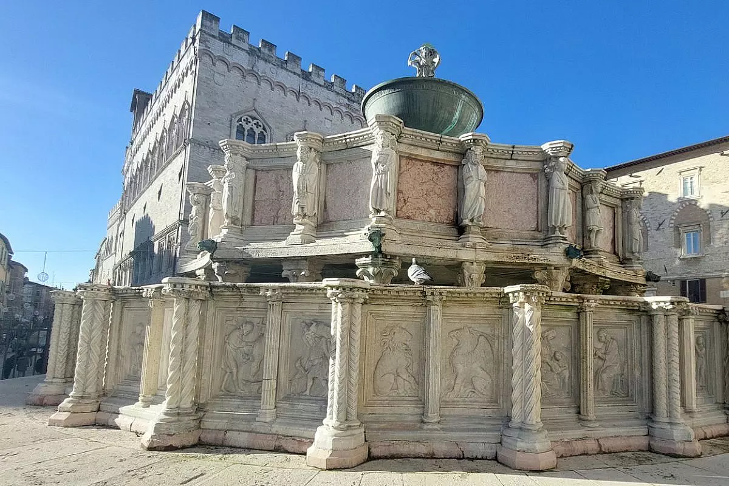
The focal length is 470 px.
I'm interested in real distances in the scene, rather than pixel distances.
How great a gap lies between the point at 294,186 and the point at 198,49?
27.1m

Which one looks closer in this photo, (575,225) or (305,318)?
(305,318)

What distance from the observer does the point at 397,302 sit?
684cm

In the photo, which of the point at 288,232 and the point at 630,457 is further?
the point at 288,232

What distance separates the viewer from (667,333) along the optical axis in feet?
24.1

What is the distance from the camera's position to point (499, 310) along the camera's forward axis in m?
6.89

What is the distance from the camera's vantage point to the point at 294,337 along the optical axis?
698cm

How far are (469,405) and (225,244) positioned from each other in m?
5.43

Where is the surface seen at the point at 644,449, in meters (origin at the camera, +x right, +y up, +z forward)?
(4.11, -3.03, 6.94)

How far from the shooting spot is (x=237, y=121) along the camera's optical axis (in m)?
32.5

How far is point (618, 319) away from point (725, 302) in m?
26.6

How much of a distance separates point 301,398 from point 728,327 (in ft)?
25.7

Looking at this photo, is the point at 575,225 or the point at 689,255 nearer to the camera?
the point at 575,225

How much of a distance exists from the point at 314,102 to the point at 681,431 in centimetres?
3490

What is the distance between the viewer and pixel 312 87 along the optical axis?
37.8 meters

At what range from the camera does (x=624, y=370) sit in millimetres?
7484

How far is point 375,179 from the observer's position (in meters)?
8.42

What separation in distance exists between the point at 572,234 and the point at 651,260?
27.0m

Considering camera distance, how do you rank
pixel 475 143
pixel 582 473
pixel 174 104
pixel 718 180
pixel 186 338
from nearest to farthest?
pixel 582 473 → pixel 186 338 → pixel 475 143 → pixel 718 180 → pixel 174 104

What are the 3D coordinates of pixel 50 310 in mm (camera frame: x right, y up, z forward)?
(-37120, -7942, 56000)

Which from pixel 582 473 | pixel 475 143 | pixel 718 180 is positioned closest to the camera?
pixel 582 473

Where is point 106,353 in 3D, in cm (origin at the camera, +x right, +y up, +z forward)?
(-458, -197, 839)

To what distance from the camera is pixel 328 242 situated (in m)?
8.60
